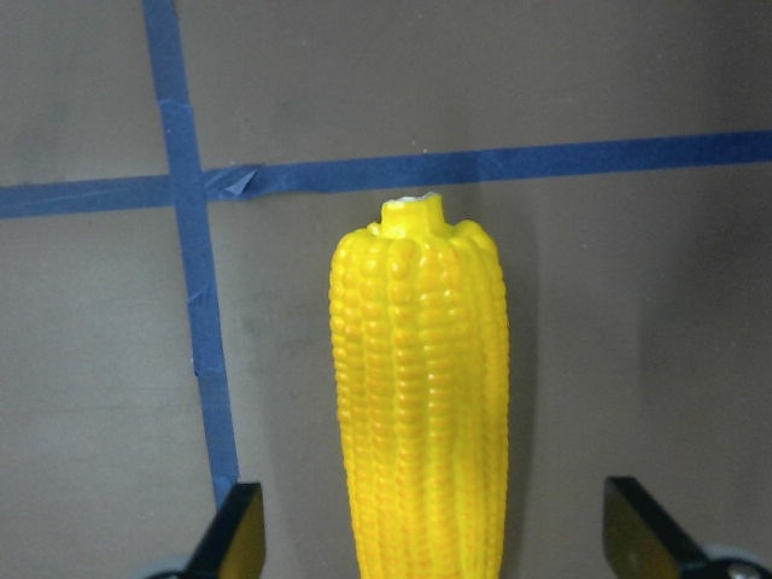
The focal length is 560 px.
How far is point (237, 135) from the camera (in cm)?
17.5
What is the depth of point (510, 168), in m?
0.179
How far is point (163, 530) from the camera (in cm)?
20.4
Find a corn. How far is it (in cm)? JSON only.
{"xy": [416, 284], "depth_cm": 14.4}
